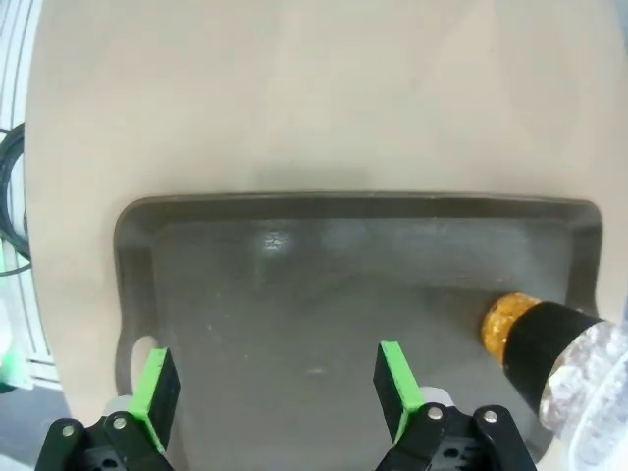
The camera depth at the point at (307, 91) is 23 centimetres.
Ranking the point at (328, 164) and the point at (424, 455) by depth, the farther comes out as the point at (328, 164).
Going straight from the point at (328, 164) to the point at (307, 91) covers 5 centimetres.
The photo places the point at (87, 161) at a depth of 22 centimetres.
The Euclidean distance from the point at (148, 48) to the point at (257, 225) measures 16 centimetres.
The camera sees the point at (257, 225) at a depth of 24 centimetres.
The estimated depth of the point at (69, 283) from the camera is 24 centimetres.
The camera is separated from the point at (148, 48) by 21 centimetres.
